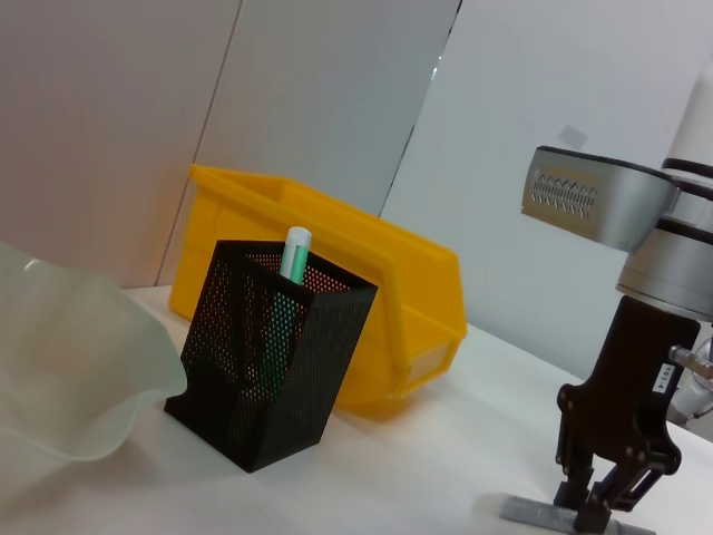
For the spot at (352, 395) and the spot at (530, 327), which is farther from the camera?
the spot at (530, 327)

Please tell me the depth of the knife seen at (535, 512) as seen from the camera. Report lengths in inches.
17.0 inches

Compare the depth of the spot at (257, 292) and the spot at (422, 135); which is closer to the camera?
the spot at (257, 292)

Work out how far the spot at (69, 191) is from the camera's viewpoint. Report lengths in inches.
18.9 inches

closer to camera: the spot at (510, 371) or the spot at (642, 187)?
the spot at (642, 187)

